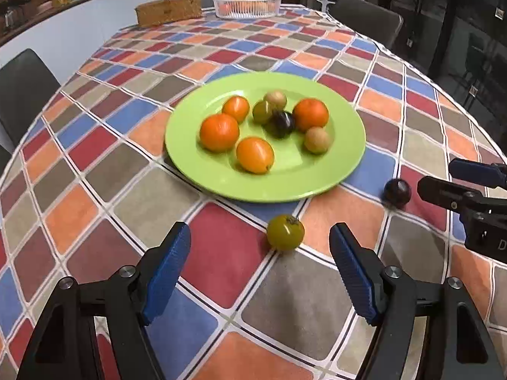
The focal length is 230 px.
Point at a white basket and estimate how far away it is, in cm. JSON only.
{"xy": [248, 5], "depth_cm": 66.0}
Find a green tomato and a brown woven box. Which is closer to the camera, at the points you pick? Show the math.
Green tomato: pixel (285, 232), depth ≈ 15.5 cm
Brown woven box: pixel (169, 9), depth ≈ 67.2 cm
Depths: 15.5 < 67.2
Closer: green tomato
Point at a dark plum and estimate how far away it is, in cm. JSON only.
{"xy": [397, 193], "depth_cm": 18.3}
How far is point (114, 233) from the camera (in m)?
0.173
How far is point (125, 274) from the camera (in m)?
0.070
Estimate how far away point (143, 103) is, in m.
0.311
